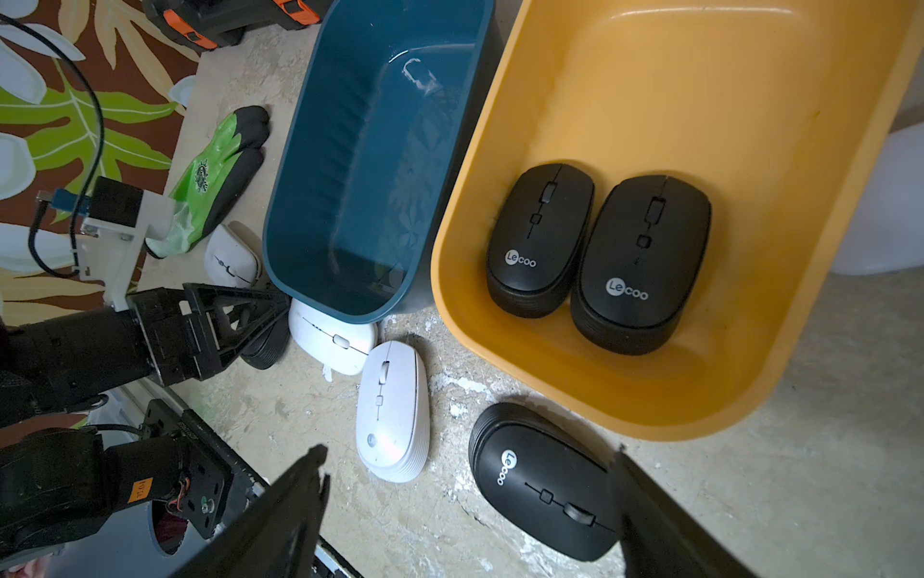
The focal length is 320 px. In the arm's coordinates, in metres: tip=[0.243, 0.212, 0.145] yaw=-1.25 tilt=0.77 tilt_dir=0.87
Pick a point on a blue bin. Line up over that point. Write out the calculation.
Blue bin: pixel (405, 59)
Spot straight below the gripper: (555, 404)
Error right in the image ≈ -0.121 m
Error up in the image ≈ 0.285 m
Image right, in the arm's axes = (cos(yaw), sin(yaw)) = (cos(-1.25), sin(-1.25)) = (0.315, -0.949)
Image up, in the arm's axes = (-sin(yaw), cos(yaw)) = (0.949, 0.315)
Move = error right · image right + error up · image up = -0.121 · (0.315, -0.949) + 0.285 · (0.949, 0.315) = (0.232, 0.205) m
Target = tip + move = (0.243, 0.212) + (0.232, 0.205) = (0.475, 0.417) m
Length of the move = √(0.232² + 0.205²) = 0.310 m
Lined up before the move (within 0.02 m)? 0.310 ≥ 0.02, so no
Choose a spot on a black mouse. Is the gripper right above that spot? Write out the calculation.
Black mouse: pixel (534, 247)
Spot straight below the gripper: (555, 404)
Error right in the image ≈ -0.002 m
Error up in the image ≈ 0.092 m
Image right, in the arm's axes = (cos(yaw), sin(yaw)) = (cos(-1.25), sin(-1.25)) = (0.315, -0.949)
Image up, in the arm's axes = (-sin(yaw), cos(yaw)) = (0.949, 0.315)
Move = error right · image right + error up · image up = -0.002 · (0.315, -0.949) + 0.092 · (0.949, 0.315) = (0.087, 0.031) m
Target = tip + move = (0.243, 0.212) + (0.087, 0.031) = (0.330, 0.243) m
Length of the move = √(0.087² + 0.031²) = 0.092 m
Lined up (within 0.02 m)? 0.092 ≥ 0.02, so no
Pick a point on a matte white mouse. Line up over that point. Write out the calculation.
Matte white mouse: pixel (392, 406)
Spot straight below the gripper: (555, 404)
Error right in the image ≈ -0.112 m
Error up in the image ≈ -0.005 m
Image right, in the arm's axes = (cos(yaw), sin(yaw)) = (cos(-1.25), sin(-1.25)) = (0.315, -0.949)
Image up, in the arm's axes = (-sin(yaw), cos(yaw)) = (0.949, 0.315)
Move = error right · image right + error up · image up = -0.112 · (0.315, -0.949) + (-0.005) · (0.949, 0.315) = (-0.040, 0.105) m
Target = tip + move = (0.243, 0.212) + (-0.040, 0.105) = (0.203, 0.317) m
Length of the move = √((-0.040)² + 0.105²) = 0.112 m
Lined up before the move (within 0.02 m)? 0.112 ≥ 0.02, so no
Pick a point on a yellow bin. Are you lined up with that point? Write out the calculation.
Yellow bin: pixel (746, 97)
Spot straight below the gripper: (555, 404)
Error right in the image ≈ 0.115 m
Error up in the image ≈ 0.166 m
Image right, in the arm's axes = (cos(yaw), sin(yaw)) = (cos(-1.25), sin(-1.25)) = (0.315, -0.949)
Image up, in the arm's axes = (-sin(yaw), cos(yaw)) = (0.949, 0.315)
Move = error right · image right + error up · image up = 0.115 · (0.315, -0.949) + 0.166 · (0.949, 0.315) = (0.194, -0.057) m
Target = tip + move = (0.243, 0.212) + (0.194, -0.057) = (0.437, 0.155) m
Length of the move = √(0.194² + (-0.057)²) = 0.202 m
Lined up (within 0.02 m)? 0.202 ≥ 0.02, so no
